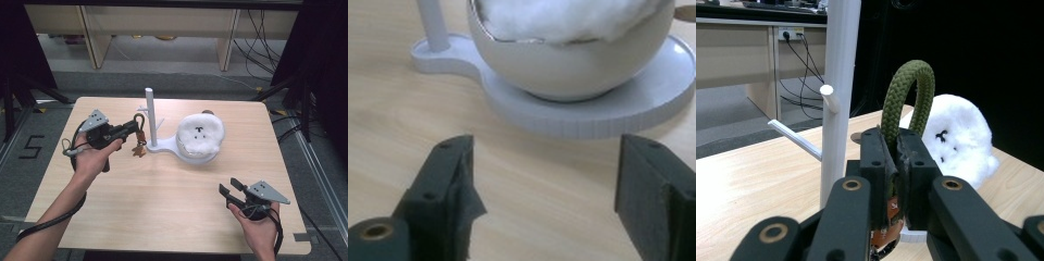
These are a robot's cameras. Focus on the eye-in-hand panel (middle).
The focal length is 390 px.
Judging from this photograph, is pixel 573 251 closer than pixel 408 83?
Yes

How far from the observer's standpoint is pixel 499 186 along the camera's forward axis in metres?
0.230

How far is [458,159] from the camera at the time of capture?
0.292 feet

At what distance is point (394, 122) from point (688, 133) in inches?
8.34

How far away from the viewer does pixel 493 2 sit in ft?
0.807

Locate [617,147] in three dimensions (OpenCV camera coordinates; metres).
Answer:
(0.060, 0.011, 0.245)

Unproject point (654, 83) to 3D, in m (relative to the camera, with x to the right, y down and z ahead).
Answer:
(0.094, -0.033, 0.275)

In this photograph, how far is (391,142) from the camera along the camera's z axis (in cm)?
27.7

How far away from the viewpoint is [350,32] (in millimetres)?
468

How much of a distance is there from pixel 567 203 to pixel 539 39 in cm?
9.3

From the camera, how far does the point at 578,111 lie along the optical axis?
257 millimetres

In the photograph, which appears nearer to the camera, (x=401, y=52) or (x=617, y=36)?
(x=617, y=36)

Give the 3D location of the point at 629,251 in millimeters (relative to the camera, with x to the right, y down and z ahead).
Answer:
(52, 58, 184)

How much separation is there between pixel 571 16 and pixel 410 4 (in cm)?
39.3

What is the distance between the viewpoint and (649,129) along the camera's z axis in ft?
0.845

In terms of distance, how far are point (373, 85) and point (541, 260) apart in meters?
0.244

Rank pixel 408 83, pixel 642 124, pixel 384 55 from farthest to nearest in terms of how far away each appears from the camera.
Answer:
pixel 384 55 → pixel 408 83 → pixel 642 124

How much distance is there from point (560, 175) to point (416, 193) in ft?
0.535

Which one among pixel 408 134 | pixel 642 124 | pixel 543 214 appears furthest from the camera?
pixel 408 134

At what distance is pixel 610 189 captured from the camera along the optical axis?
21.8cm

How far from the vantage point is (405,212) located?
7.2cm

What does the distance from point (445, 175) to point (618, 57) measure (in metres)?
0.165

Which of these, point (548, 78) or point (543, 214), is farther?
point (548, 78)
